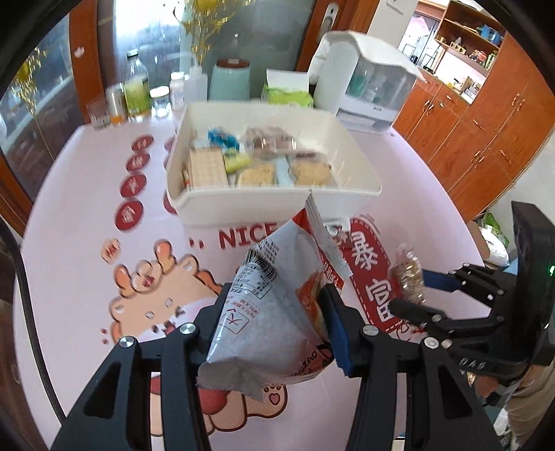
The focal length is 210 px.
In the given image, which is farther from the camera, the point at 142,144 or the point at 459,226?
the point at 459,226

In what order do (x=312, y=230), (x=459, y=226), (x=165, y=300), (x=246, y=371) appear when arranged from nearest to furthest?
(x=246, y=371), (x=312, y=230), (x=165, y=300), (x=459, y=226)

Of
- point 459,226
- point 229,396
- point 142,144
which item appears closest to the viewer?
point 229,396

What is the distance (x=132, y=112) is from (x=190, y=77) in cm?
17.8

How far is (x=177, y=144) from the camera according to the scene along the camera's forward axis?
0.270 metres

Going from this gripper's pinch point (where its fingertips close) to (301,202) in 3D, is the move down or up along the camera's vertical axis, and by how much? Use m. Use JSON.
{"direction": "up", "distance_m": 0.078}

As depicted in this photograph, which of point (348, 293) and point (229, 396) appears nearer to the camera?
point (229, 396)

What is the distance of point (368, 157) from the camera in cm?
49.5

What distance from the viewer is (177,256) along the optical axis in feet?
0.887

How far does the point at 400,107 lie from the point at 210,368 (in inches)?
28.83

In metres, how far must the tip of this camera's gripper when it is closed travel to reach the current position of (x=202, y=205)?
0.166

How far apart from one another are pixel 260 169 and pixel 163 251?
201 mm

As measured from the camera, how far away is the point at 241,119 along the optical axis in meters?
0.388

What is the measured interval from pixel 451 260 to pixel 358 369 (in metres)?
0.502

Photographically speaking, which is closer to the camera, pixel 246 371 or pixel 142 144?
pixel 246 371

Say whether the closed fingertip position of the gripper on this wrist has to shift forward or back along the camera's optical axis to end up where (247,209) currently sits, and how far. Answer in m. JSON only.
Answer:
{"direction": "forward", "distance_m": 0.146}

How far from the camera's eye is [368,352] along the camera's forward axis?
6.7 cm

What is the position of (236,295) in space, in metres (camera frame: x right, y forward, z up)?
(-0.017, 0.086, -0.025)

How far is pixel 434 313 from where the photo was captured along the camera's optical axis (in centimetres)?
12.4

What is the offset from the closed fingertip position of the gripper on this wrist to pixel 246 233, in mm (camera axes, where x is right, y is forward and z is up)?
(-43, 180, 37)

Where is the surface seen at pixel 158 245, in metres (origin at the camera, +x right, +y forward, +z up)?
(-0.168, 0.271, -0.015)

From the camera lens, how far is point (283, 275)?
0.323 feet

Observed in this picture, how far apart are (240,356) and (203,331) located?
0.018m

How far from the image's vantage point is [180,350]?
6.2 centimetres

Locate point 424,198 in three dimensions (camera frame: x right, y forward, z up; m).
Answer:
(0.400, 0.469, 0.100)

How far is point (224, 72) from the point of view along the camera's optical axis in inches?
15.36

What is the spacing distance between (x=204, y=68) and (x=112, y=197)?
43.8 centimetres
